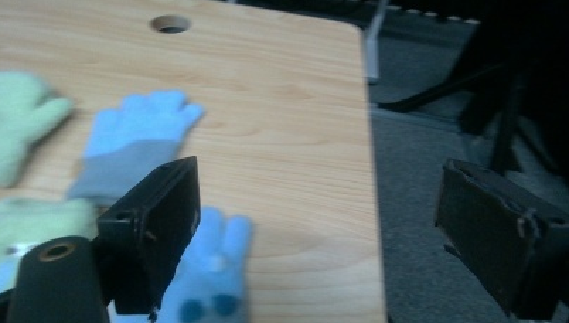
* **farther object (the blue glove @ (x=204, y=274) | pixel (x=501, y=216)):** The blue glove @ (x=204, y=274).
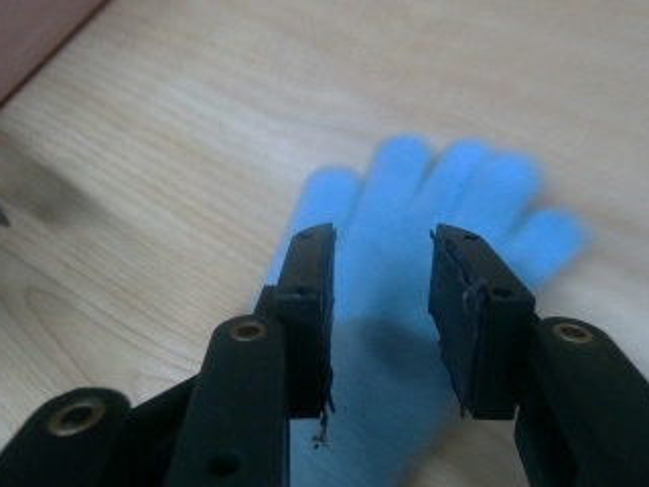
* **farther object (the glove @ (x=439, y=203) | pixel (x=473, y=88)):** Pixel (x=473, y=88).
